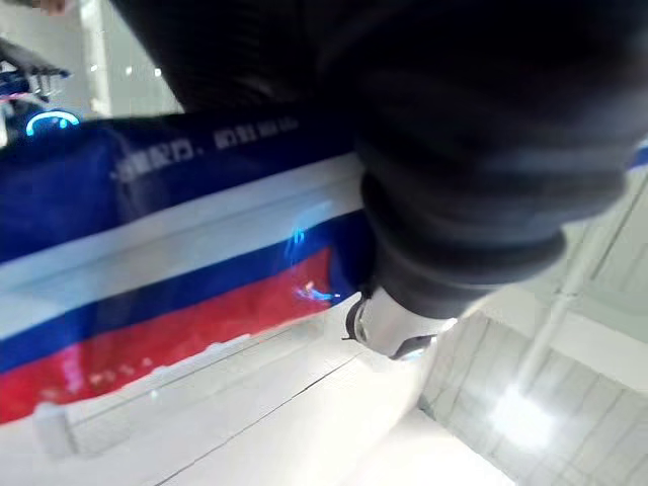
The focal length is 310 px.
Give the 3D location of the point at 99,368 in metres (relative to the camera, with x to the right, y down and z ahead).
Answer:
(-0.043, 0.021, 0.057)

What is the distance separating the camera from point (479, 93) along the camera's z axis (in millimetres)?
54

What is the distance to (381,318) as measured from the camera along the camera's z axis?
0.092m

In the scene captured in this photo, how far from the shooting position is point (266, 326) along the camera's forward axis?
0.073 meters

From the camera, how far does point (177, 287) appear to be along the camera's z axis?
0.185ft

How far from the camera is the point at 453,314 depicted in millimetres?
87

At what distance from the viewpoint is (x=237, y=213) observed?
0.185 feet

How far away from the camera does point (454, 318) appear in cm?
9.0

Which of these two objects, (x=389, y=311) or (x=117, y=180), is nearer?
(x=117, y=180)

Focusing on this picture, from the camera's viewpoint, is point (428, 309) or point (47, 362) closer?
point (47, 362)

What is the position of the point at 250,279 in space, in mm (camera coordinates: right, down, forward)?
(-16, 5, 60)

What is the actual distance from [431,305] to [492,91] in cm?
4.9

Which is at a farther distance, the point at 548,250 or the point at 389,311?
the point at 389,311

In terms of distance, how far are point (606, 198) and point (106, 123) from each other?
0.081 metres

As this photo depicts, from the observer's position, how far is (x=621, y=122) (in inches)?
1.91

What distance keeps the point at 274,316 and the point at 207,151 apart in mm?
37

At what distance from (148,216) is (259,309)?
27 mm

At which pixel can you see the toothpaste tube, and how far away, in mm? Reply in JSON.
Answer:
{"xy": [153, 284], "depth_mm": 55}
